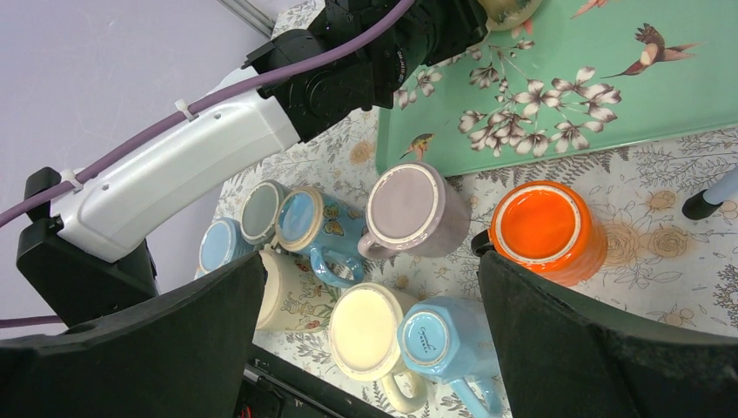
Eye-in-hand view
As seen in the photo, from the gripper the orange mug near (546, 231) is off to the right.
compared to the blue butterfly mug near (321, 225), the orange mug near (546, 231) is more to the right in this shot.
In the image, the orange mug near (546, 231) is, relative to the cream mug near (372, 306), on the right.
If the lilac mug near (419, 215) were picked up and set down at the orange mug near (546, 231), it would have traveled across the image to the right.
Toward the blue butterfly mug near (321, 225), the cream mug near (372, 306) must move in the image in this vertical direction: up.
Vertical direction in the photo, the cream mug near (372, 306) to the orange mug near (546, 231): up.
